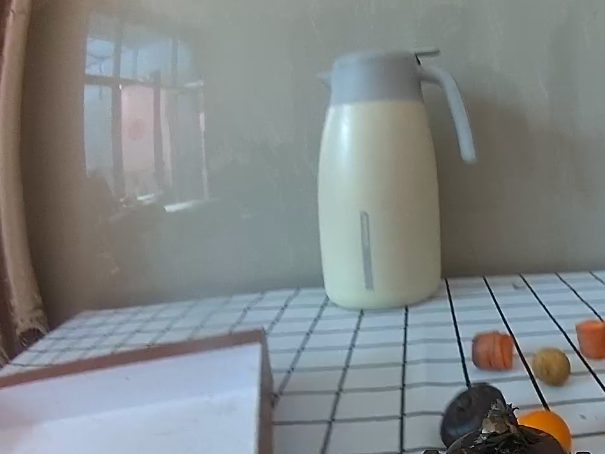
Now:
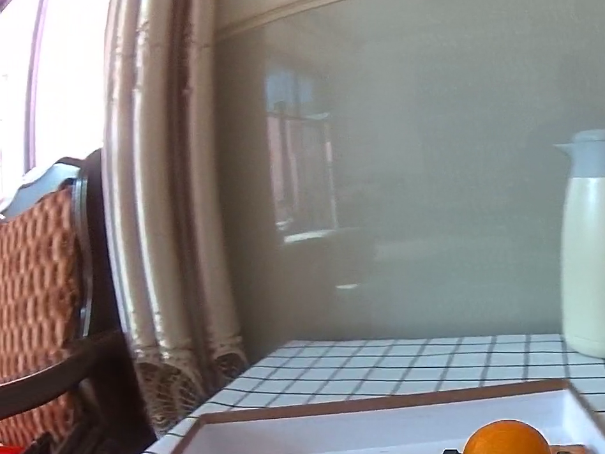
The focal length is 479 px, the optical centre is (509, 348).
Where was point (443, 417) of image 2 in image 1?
[145, 378]
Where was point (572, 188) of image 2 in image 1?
[329, 119]
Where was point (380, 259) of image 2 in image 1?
[159, 217]
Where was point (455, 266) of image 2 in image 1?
[227, 218]
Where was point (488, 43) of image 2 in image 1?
out of view
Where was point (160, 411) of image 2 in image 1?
out of view
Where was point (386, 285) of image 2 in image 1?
[164, 244]
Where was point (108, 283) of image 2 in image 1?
out of view
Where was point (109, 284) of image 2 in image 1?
out of view
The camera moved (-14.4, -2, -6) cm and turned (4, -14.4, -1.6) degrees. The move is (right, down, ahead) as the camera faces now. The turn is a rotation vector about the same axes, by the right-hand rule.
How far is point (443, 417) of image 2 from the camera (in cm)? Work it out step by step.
In image 1: (145, 378)
Lens distortion: too large to triangulate
Estimated depth ≈ 39.9 cm
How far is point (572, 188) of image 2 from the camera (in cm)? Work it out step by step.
In image 1: (329, 119)
Lens distortion: too large to triangulate
Estimated depth ≈ 54.4 cm
